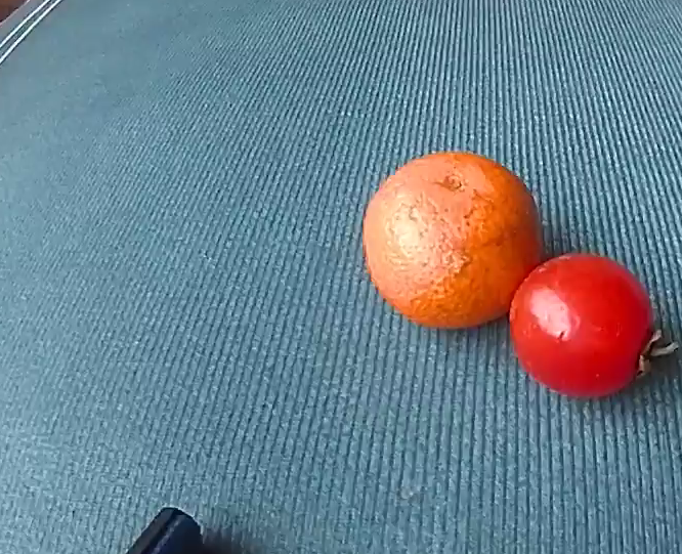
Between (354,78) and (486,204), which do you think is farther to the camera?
(354,78)

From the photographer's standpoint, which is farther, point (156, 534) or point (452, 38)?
point (452, 38)

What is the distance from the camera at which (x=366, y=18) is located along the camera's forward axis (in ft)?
0.840

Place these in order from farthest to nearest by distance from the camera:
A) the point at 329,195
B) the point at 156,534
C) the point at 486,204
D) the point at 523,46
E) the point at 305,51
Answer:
the point at 305,51 > the point at 523,46 > the point at 329,195 > the point at 486,204 > the point at 156,534

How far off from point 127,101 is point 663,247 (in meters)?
0.207

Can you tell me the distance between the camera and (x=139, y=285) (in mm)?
167

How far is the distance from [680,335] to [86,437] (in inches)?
5.48

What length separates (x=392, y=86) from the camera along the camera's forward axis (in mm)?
215

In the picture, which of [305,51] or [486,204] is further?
[305,51]

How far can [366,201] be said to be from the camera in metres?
0.175

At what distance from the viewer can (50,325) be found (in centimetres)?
16.4

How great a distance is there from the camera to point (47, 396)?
0.481 feet

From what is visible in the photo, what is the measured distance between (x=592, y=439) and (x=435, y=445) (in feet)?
0.104

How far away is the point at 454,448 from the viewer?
0.393 ft

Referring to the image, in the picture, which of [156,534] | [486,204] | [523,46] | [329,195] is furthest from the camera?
[523,46]

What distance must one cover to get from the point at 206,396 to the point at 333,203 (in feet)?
0.219

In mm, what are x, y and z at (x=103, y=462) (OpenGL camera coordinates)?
(-55, -40, -131)

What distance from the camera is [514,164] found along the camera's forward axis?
0.573ft

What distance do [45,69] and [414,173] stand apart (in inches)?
10.07

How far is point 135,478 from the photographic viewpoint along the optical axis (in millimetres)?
128

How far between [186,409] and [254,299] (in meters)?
0.033

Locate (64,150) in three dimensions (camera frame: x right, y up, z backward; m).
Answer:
(-0.111, 0.051, -0.230)

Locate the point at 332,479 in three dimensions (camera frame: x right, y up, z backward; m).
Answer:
(-0.002, -0.040, -0.120)
